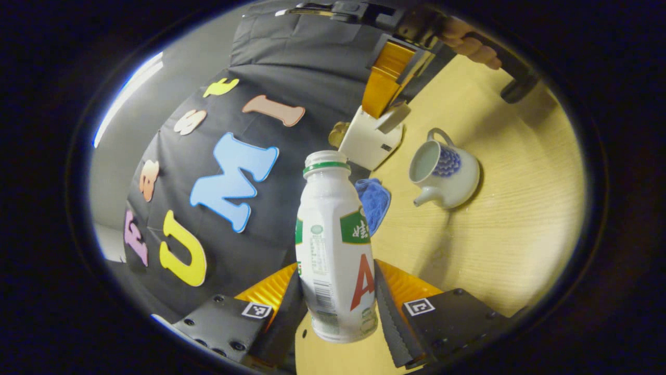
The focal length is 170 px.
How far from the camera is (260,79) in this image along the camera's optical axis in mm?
782

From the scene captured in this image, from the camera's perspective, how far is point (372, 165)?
0.578 metres

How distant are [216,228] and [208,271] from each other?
23.2 cm

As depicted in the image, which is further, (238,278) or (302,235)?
(238,278)

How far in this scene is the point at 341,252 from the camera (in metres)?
0.095

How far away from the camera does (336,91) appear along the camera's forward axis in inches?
29.94

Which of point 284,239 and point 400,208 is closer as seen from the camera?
point 400,208

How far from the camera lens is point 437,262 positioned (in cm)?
14.8

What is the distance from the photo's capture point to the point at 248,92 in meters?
0.743

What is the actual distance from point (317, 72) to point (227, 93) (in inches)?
24.19

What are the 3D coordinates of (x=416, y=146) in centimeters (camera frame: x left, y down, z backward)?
(-19.0, -11.7, -34.1)

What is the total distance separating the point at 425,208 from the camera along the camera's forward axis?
225 mm

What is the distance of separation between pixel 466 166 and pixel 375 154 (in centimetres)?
40.0

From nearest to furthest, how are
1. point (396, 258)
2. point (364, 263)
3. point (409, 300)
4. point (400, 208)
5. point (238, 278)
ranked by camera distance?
1. point (409, 300)
2. point (364, 263)
3. point (396, 258)
4. point (400, 208)
5. point (238, 278)

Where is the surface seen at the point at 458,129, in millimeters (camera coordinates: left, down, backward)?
(-196, -109, -192)

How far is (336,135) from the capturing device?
60.6 centimetres

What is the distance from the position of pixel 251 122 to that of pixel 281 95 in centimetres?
25.2

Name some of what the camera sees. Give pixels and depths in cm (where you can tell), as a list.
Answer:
- blue-patterned white teapot [445,174]: 14.2 cm
- white water bottle [333,245]
- teapot lid [393,117]
